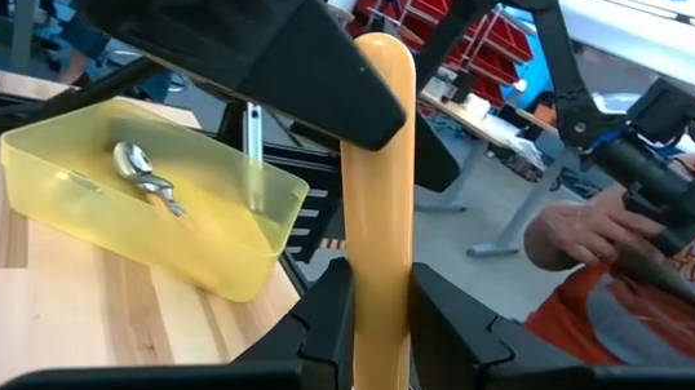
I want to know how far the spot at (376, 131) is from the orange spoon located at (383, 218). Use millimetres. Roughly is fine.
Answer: 19 millimetres.
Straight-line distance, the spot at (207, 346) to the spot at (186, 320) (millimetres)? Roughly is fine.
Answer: 30 millimetres.
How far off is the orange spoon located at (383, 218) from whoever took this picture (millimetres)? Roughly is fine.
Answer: 94 millimetres.
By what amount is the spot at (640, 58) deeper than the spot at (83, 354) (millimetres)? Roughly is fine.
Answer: 3997 millimetres.
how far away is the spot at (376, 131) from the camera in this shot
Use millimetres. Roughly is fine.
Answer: 89 millimetres.
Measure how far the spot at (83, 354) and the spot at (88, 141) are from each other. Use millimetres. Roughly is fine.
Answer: 272 millimetres.
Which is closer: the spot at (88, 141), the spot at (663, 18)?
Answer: The spot at (88, 141).
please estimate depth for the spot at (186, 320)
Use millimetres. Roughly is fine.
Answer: 344 millimetres.
